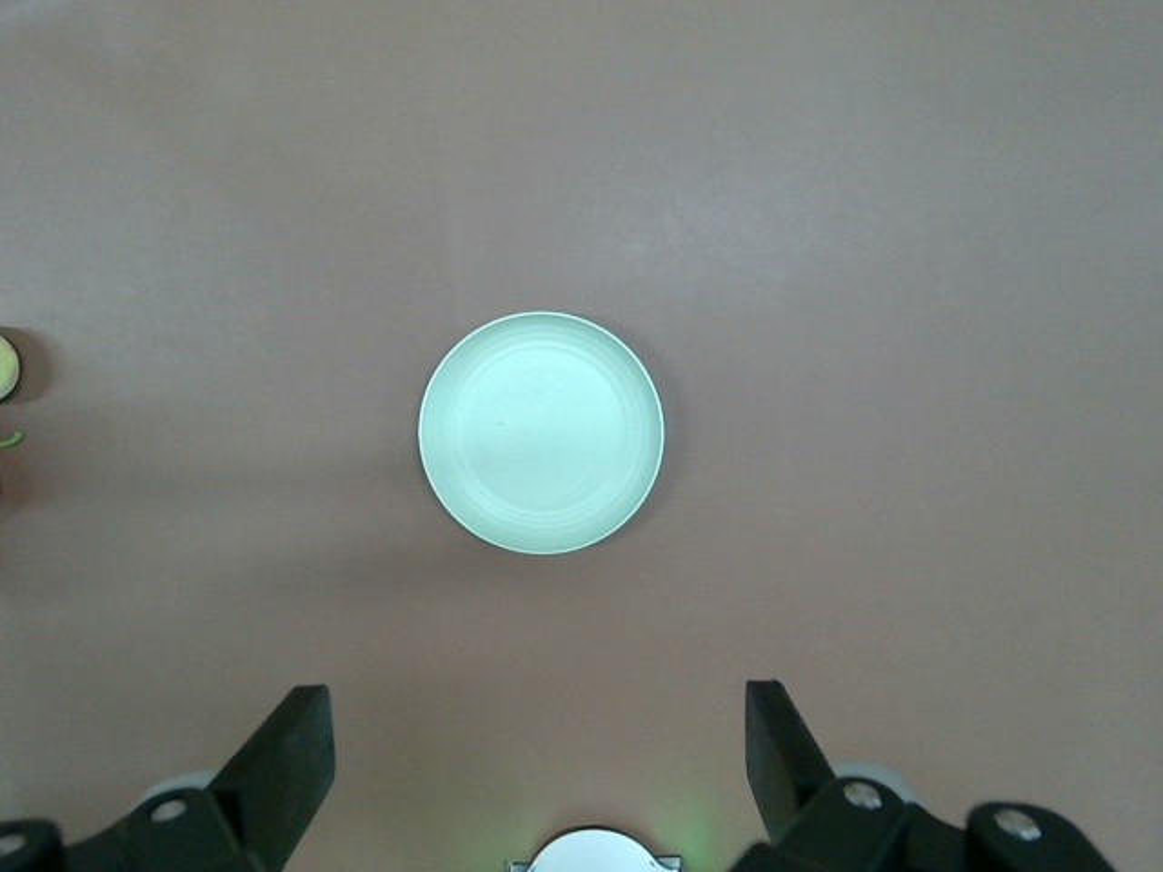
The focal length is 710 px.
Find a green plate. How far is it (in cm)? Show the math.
Position in the image: (538, 409)
Edges: (418, 433), (662, 433)
Size in the image = 662 - 418 = 244 px
Actual size ≈ 22.3 cm
Depth = focal length × actual size / size in the image = 710 × 22.3 / 244 = 64.9 cm
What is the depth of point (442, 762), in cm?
71.3
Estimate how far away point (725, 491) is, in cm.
66.5
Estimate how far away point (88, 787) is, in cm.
72.5
